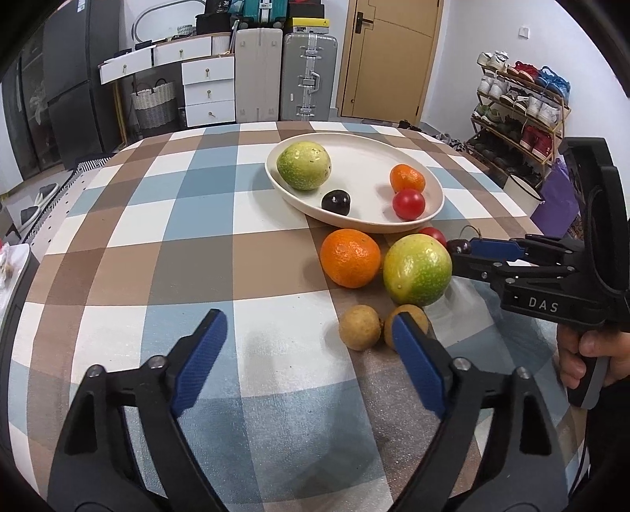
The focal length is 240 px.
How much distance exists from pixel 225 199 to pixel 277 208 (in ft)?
0.21

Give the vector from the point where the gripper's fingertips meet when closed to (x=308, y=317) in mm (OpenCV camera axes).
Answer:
(1, 17, 45)

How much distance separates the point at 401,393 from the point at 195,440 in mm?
138

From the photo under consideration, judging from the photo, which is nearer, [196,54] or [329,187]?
[329,187]

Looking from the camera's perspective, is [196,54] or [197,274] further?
[196,54]

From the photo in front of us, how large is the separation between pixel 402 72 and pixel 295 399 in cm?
329.5

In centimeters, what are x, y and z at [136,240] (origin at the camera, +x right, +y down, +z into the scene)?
(-18.2, -0.7, 21.0)

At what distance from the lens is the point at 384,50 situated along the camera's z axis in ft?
6.62

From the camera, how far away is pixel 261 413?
4.80 inches

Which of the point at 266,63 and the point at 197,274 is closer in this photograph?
the point at 197,274

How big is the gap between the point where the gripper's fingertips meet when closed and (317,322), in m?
0.05

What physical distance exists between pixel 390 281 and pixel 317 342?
2.66 inches

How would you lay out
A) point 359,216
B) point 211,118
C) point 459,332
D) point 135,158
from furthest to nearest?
point 211,118
point 135,158
point 359,216
point 459,332

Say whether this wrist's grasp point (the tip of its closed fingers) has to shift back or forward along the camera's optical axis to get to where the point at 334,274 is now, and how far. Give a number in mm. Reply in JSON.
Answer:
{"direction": "forward", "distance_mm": 49}

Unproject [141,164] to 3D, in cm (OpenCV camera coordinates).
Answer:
(-28.9, -14.3, 32.9)

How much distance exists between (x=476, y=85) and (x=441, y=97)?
656 mm

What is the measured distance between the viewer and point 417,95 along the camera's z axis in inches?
98.49

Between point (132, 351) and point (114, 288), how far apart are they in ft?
0.23

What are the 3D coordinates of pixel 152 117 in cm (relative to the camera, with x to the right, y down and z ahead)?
(-123.9, -103.1, 143.9)

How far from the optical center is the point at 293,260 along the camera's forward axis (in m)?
0.21

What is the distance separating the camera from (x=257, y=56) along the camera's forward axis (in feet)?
4.30

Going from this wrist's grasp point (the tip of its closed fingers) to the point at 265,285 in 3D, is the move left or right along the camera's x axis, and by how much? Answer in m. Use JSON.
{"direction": "left", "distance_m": 0.034}

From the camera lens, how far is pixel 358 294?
0.635ft

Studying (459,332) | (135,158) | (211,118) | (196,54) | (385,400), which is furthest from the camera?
(211,118)

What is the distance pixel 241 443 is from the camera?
10.6cm

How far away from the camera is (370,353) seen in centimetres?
15.7

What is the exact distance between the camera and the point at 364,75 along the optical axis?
2272 mm
